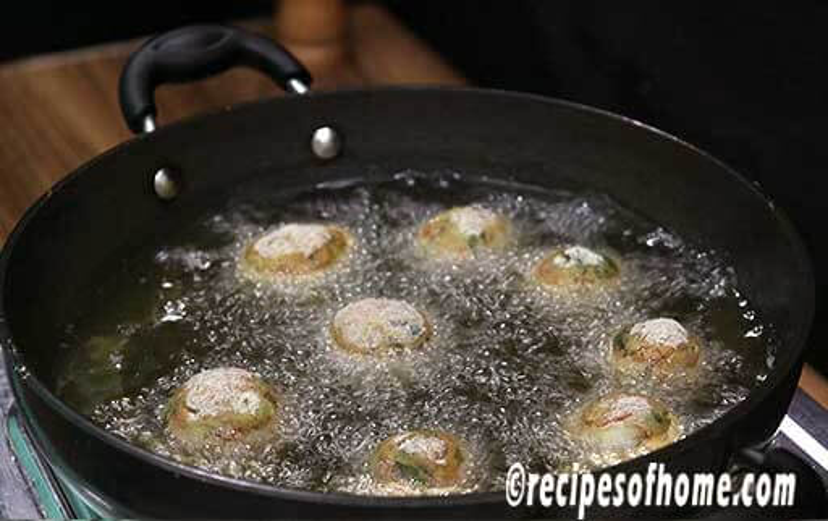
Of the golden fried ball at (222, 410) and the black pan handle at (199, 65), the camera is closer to the golden fried ball.
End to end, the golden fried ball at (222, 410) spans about 1.6 inches.
